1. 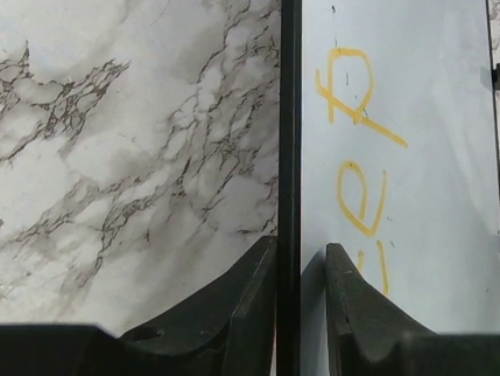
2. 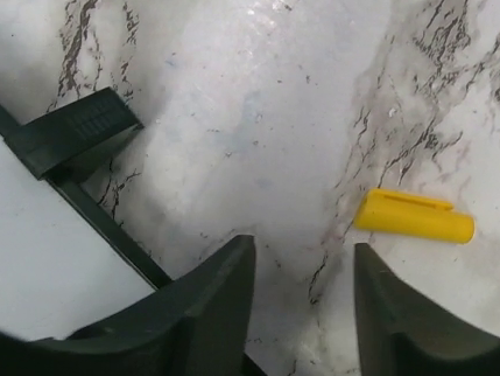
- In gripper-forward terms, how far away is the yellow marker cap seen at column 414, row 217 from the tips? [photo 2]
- 1.5 cm.
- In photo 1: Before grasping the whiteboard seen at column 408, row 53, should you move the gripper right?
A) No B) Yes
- B
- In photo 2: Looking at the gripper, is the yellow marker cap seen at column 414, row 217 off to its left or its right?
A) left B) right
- B
